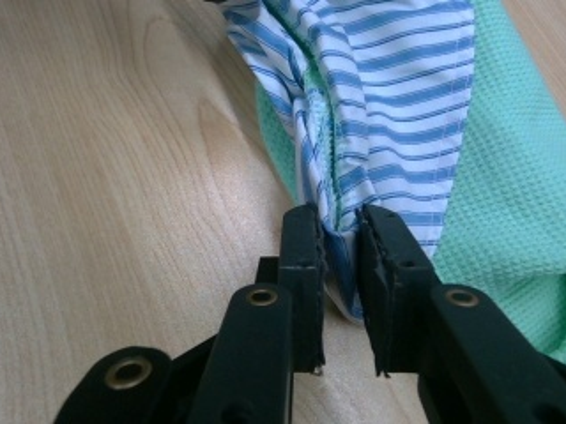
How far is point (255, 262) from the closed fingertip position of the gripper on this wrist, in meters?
0.029

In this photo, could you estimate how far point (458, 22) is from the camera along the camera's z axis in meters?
0.128

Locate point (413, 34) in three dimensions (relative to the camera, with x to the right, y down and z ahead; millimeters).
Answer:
(44, -60, 127)

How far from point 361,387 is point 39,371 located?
89 mm

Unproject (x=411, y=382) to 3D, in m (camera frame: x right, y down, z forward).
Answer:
(0.040, 0.053, 0.116)

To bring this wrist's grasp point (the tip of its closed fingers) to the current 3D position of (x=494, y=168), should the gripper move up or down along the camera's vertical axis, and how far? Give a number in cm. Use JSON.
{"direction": "up", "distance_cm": 1.9}

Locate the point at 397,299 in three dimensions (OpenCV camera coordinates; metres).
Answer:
(0.021, 0.016, 0.071)

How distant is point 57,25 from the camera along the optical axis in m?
0.144

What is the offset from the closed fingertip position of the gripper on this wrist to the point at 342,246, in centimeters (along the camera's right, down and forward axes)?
(-0.1, 0.2, -1.9)

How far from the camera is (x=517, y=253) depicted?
106 millimetres

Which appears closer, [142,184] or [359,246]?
[359,246]

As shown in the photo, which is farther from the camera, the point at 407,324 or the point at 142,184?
the point at 142,184

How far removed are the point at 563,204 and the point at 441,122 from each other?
0.050 m

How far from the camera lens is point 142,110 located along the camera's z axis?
0.451 ft

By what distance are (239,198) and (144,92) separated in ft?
0.172

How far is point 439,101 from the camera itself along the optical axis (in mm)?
120

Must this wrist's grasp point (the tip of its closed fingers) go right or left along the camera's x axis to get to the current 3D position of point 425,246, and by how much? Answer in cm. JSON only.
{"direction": "right", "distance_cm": 2.3}

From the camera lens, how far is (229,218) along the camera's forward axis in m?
0.128

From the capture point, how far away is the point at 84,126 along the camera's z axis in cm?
13.1

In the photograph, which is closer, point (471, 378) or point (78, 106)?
point (471, 378)

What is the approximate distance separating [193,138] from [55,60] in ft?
0.182

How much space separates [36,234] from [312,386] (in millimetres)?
92

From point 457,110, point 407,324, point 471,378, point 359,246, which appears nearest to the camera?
point 471,378

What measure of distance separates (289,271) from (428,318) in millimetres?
27

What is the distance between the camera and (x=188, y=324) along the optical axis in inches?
4.47

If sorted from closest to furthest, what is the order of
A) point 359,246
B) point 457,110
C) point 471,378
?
1. point 471,378
2. point 359,246
3. point 457,110

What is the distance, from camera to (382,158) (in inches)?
4.23
